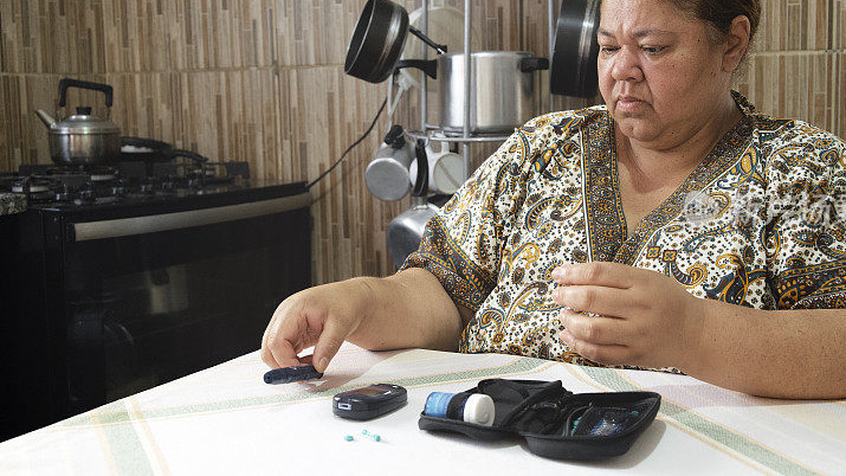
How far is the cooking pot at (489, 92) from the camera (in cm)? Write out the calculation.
Endpoints: (438, 70), (548, 70)
Actual size ≈ 25.7 cm
Size in pixels = 548 - 438 = 110 px
Focal length ≈ 830 px
Distance = focal length · actual size / size in pixels = 830 · 25.7 / 110 = 193.9 cm
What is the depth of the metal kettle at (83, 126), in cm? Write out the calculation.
Endpoints: (77, 79), (78, 166)
Actual size ≈ 25.7 cm
Size in pixels = √((78 - 77)² + (166 - 79)²) = 87 px
Distance = focal length · actual size / size in pixels = 830 · 25.7 / 87 = 245.2 cm
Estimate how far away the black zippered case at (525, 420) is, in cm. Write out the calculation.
Endpoints: (426, 399), (650, 425)
Actual size ≈ 20.9 cm
Size in pixels = √((650 - 426)² + (425 - 399)²) = 226 px
Distance = focal length · actual size / size in pixels = 830 · 20.9 / 226 = 76.8 cm
